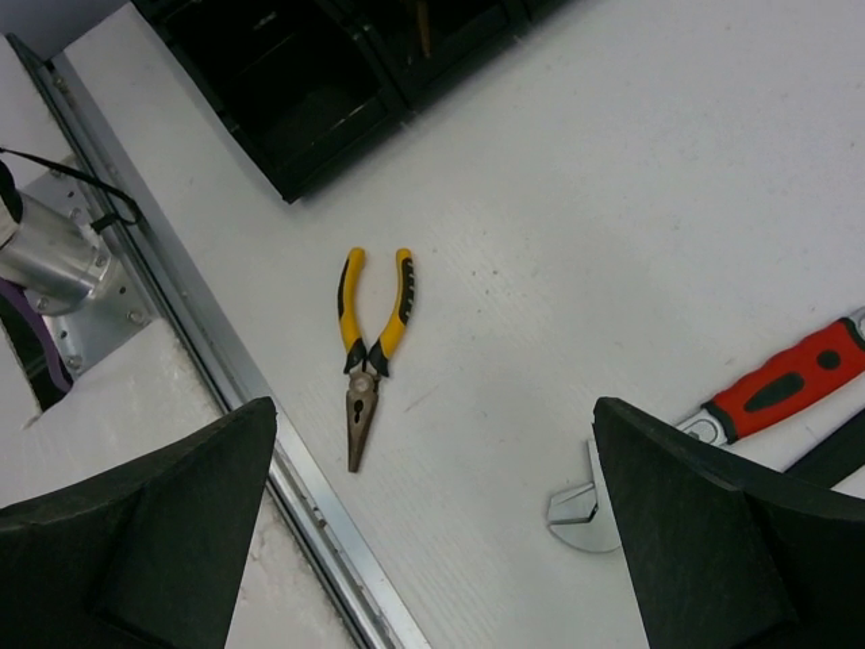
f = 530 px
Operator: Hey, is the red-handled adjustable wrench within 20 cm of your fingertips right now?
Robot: no
